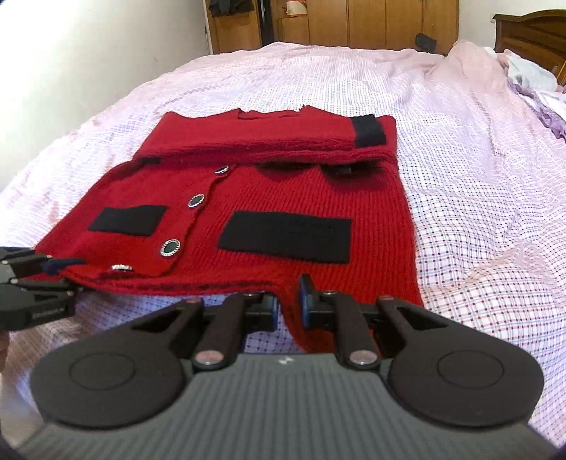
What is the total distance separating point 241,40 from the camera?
254.3 centimetres

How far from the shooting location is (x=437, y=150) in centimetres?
33.0

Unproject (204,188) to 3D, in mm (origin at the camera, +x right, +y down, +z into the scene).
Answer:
(-96, -35, 304)

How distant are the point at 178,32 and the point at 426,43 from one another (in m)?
2.576

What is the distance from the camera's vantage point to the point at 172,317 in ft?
0.257

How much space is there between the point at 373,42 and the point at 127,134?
2.470 m

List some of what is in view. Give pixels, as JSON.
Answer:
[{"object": "wooden headboard", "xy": [531, 32]}]

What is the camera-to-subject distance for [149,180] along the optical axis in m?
0.349

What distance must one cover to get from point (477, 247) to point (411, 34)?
268.0 centimetres

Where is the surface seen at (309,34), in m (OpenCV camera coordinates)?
(0.256, -1.858, 2.164)

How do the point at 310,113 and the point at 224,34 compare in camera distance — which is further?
the point at 224,34

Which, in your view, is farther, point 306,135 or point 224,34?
point 224,34

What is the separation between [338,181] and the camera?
11.47 inches

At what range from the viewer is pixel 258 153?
0.340 metres

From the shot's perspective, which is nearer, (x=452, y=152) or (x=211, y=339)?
(x=211, y=339)

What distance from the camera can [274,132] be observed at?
1.185 ft

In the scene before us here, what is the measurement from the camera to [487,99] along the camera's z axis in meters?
0.486

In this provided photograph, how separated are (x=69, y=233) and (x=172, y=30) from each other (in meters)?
2.835
